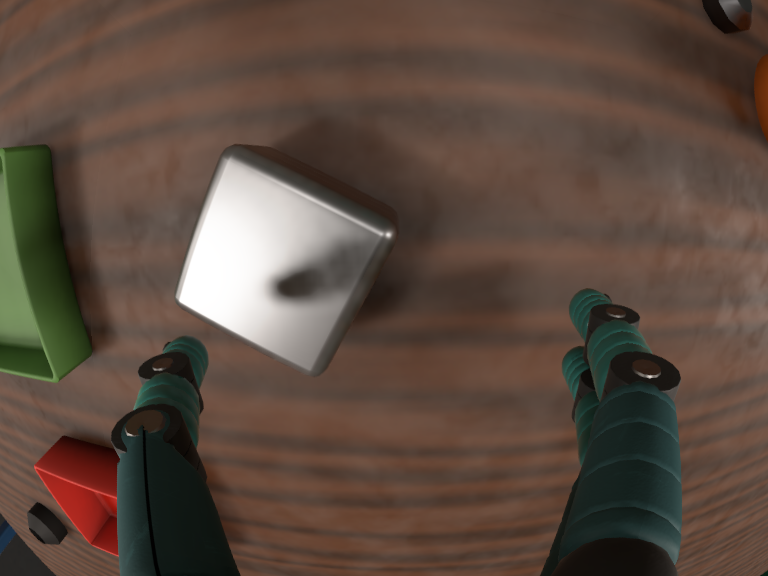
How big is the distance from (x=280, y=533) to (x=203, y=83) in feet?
1.281

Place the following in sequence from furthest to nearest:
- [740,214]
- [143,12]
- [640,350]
[740,214]
[143,12]
[640,350]

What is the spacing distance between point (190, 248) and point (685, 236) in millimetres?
305

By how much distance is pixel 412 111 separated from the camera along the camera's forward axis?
0.187 meters

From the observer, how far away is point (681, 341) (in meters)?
0.226

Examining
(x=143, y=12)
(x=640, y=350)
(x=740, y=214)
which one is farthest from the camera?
(x=740, y=214)

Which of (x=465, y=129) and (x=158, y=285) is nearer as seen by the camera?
(x=465, y=129)

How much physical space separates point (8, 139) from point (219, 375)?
29.0 centimetres

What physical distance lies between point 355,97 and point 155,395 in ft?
0.566

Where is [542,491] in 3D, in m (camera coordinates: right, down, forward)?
(0.141, 0.181, 0.278)

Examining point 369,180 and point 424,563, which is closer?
point 369,180

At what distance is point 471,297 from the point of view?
221 millimetres

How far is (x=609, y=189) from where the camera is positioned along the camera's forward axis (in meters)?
0.194

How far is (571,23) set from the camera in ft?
0.532

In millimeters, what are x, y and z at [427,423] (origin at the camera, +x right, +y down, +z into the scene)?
(31, 96, 253)

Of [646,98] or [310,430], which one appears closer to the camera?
[646,98]

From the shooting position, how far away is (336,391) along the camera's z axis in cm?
24.6

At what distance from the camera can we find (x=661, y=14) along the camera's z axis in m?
0.151

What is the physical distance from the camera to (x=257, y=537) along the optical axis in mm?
317

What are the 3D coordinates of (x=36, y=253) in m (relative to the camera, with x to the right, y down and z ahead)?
(-0.251, -0.025, 0.187)

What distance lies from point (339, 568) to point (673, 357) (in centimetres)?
38.9

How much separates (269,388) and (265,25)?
0.235m

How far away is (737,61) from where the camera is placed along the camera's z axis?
0.497 feet
